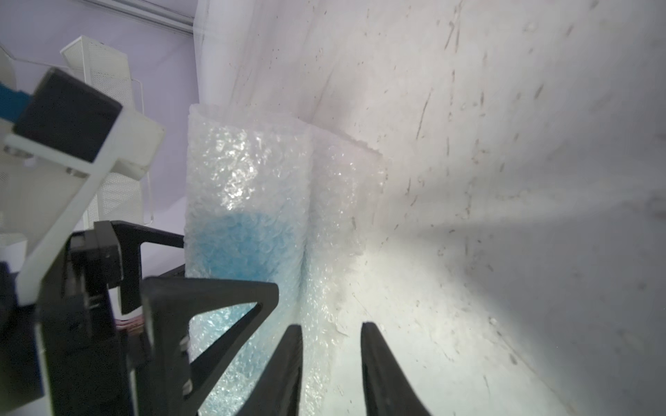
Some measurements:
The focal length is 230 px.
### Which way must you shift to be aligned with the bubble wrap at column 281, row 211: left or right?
Left, that's it.

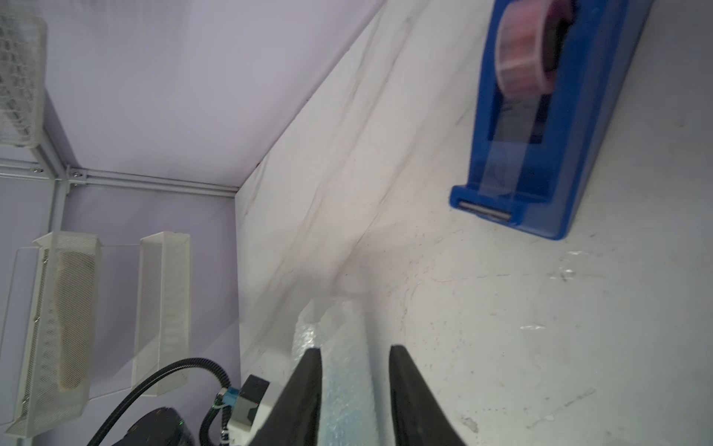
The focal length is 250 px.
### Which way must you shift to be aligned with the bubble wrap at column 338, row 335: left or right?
Left, that's it.

